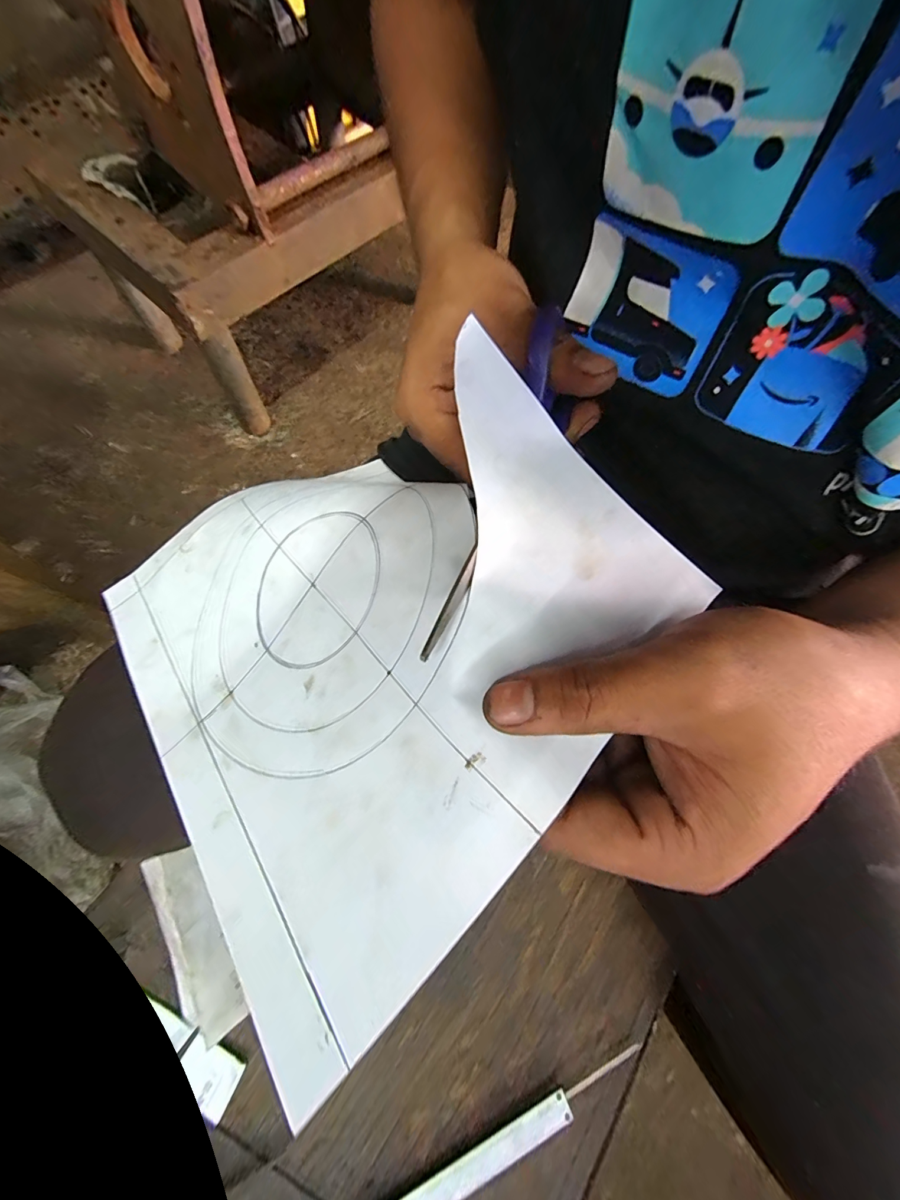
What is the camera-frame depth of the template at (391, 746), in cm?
19.0
